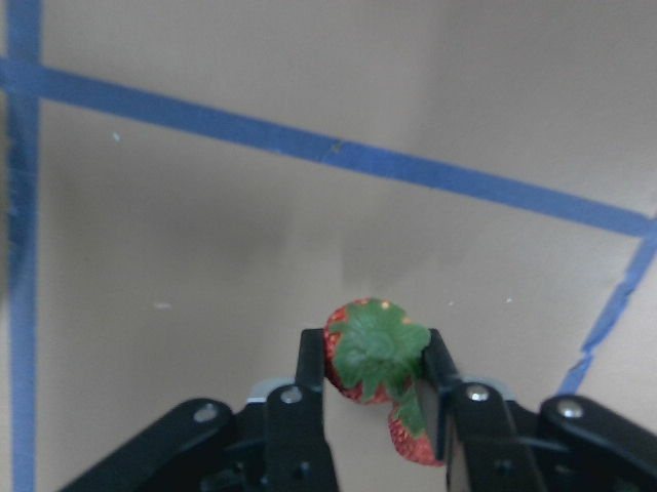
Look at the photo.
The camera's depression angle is 65 degrees.
